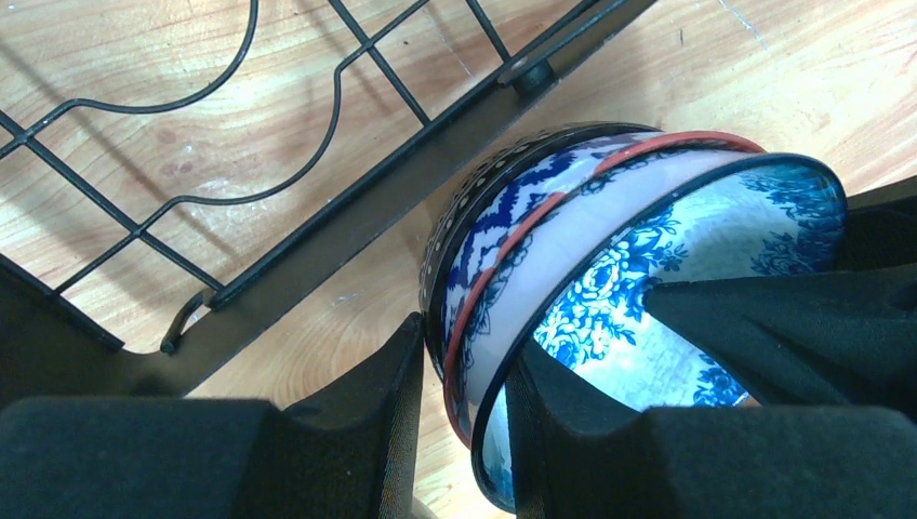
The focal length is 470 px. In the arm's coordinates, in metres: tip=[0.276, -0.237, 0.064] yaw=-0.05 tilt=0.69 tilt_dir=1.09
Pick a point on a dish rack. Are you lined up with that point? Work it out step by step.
Dish rack: at (65, 357)
Spot straight below the gripper: (424, 275)
Error right in the image: about -0.114 m
Error up in the image: about -0.005 m
Image right, in the arm's axes = (cos(yaw), sin(yaw)) = (cos(-0.05), sin(-0.05)) = (0.999, -0.050)
Image up, in the arm's axes = (-sin(yaw), cos(yaw)) = (0.050, 0.999)
Move = error right * image right + error up * image up = -0.114 * (0.999, -0.050) + (-0.005) * (0.050, 0.999) = (-0.114, 0.001) m
Goal = tip + move = (0.276, -0.237) + (-0.114, 0.001) = (0.162, -0.236) m
Length of the move = sqrt((-0.114)^2 + 0.001^2) = 0.114 m
Lined up (within 0.02 m)? 0.114 >= 0.02, so no
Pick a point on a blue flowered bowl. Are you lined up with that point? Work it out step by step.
Blue flowered bowl: at (746, 222)
Spot straight below the gripper: (424, 275)
Error right in the image: about 0.082 m
Error up in the image: about 0.034 m
Image right, in the arm's axes = (cos(yaw), sin(yaw)) = (cos(-0.05), sin(-0.05)) = (0.999, -0.050)
Image up, in the arm's axes = (-sin(yaw), cos(yaw)) = (0.050, 0.999)
Move = error right * image right + error up * image up = 0.082 * (0.999, -0.050) + 0.034 * (0.050, 0.999) = (0.084, 0.030) m
Goal = tip + move = (0.276, -0.237) + (0.084, 0.030) = (0.360, -0.207) m
Length of the move = sqrt(0.084^2 + 0.030^2) = 0.089 m
Lined up (within 0.02 m)? 0.089 >= 0.02, so no
